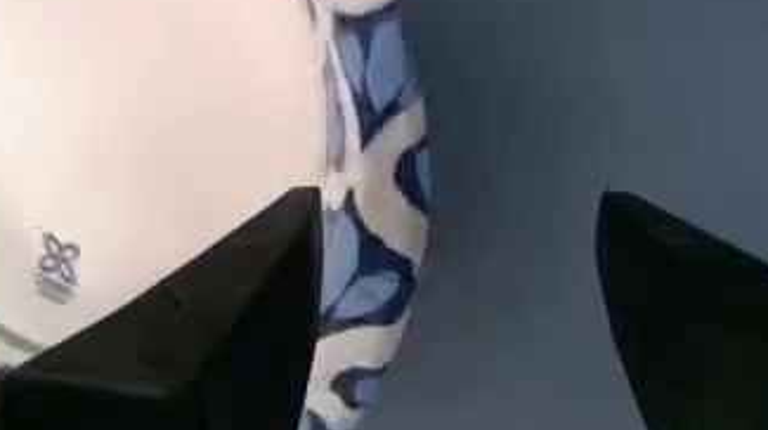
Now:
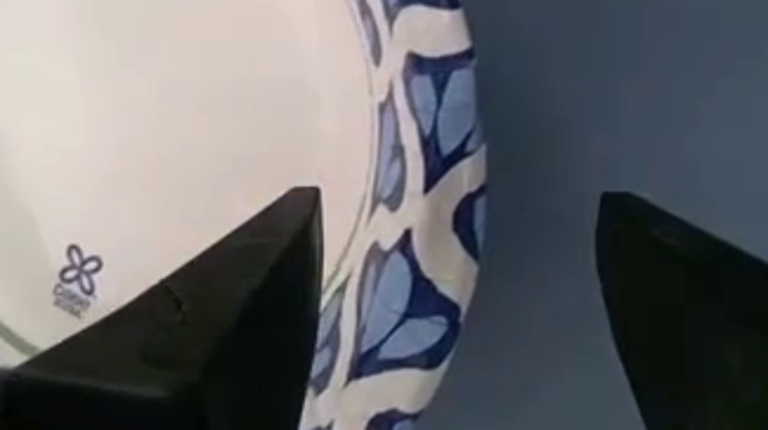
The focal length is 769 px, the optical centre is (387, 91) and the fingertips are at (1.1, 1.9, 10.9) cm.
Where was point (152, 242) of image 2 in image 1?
[128, 225]
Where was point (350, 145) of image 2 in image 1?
[302, 116]
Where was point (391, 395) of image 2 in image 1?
[352, 353]
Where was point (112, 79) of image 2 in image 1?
[69, 67]
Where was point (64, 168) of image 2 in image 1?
[32, 161]
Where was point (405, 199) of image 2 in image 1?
[347, 158]
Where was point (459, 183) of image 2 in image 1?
[397, 137]
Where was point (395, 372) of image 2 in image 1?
[354, 330]
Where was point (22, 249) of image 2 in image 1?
[0, 243]
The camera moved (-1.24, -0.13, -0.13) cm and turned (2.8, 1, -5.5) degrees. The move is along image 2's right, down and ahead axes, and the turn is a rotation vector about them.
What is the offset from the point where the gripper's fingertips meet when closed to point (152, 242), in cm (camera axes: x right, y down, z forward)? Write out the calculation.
In image 1: (128, 225)
Lens distortion: small
Without the rotation = (128, 225) rotated by (-2.8, -1, 5.5) degrees = (97, 238)
Parallax in x = 97 − 152 = -55 px
Pixels from centre = 97 − 387 = -290 px
Depth = (focal length × move right − pixels from centre × move ahead) / parallax = (769 × (-1.24) − (-290) × (-0.13)) / (-55) = (-953.56 − 37.7) / (-55) = -991.26 / (-55) = 18.0 cm
Right of the camera = (x − centre x) × depth / focal length = (152 − 387) × 18.0 / 769 = -5.5 cm
Down from the camera = (y − centre y) × depth / focal length = (242 − 91) × 18.0 / 769 = 3.5 cm
From the fingertips = (right, down, depth) − fingertips = (-5.5, 3.5, 18.0) − (1.1, 1.9, 10.9) = (-6.6, 1.6, 7.1) cm
Between the fingers? no
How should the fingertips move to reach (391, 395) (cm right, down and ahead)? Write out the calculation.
In image 1: (352, 353)
Lens distortion: small
Without the rotation = (352, 353) rotated by (-2.8, -1, 5.5) degrees = (311, 391)
Parallax in x = 311 − 391 = -80 px
Pixels from centre = 311 − 387 = -76 px
Depth = (focal length × move right − pixels from centre × move ahead) / parallax = (769 × (-1.24) − (-76) × (-0.13)) / (-80) = (-953.56 − 9.88) / (-80) = -963.44 / (-80) = 12.0 cm
Right of the camera = (x − centre x) × depth / focal length = (391 − 387) × 12.0 / 769 = 0.1 cm
Down from the camera = (y − centre y) × depth / focal length = (395 − 91) × 12.0 / 769 = 4.7 cm
From the fingertips = (right, down, depth) − fingertips = (0.1, 4.7, 12.0) − (1.1, 1.9, 10.9) = (-1.0, 2.8, 1.1) cm
Between the fingers? no
